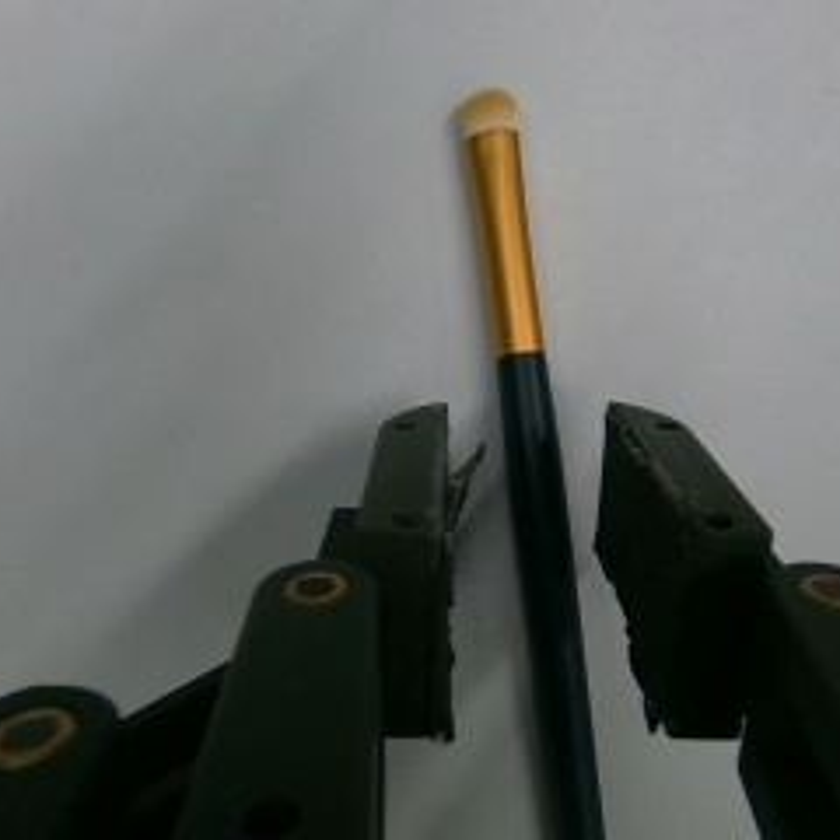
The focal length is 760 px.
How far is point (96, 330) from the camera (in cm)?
11.4
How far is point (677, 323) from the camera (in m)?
0.125
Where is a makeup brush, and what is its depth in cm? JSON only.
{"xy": [491, 113], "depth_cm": 12.0}
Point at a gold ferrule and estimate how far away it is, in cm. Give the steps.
Location: (495, 166)
Endpoints: (490, 130), (517, 353)
Apparent size = √((517 - 490)² + (353 - 130)²) = 225 px
True size ≈ 3.5 cm
Distance from the camera = focal length × true size / apparent size = 760 × 3.5 / 225 = 11.8 cm
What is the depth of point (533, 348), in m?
0.115
